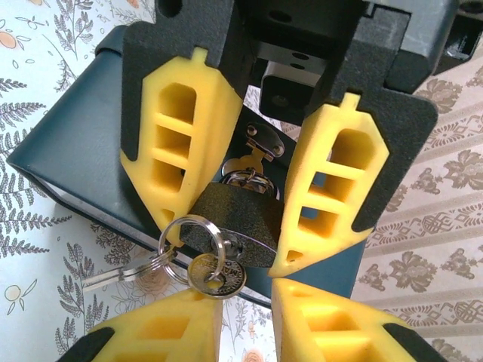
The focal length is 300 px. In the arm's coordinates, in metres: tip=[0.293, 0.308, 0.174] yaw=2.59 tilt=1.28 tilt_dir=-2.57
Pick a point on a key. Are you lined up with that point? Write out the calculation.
Key: at (229, 283)
Where the gripper would land if lowered vertically: (18, 336)
Error right in the image ≈ -0.012 m (measured in the arm's xy plane; from this camera angle, the point appears right of the landing spot)
Error up in the image ≈ 0.001 m
Image right, in the arm's axes = (cos(yaw), sin(yaw)) = (cos(2.59), sin(2.59)) = (-0.852, 0.524)
Image up, in the arm's axes = (-sin(yaw), cos(yaw)) = (-0.524, -0.852)
Move = error right × image right + error up × image up = -0.012 × (-0.852, 0.524) + 0.001 × (-0.524, -0.852) = (0.010, -0.007) m
New position = tip + move = (0.293, 0.308) + (0.010, -0.007) = (0.303, 0.301) m
Distance to move = √(0.010² + (-0.007)²) = 0.012 m
Lined up (within 0.02 m)? 0.012 < 0.02, so yes
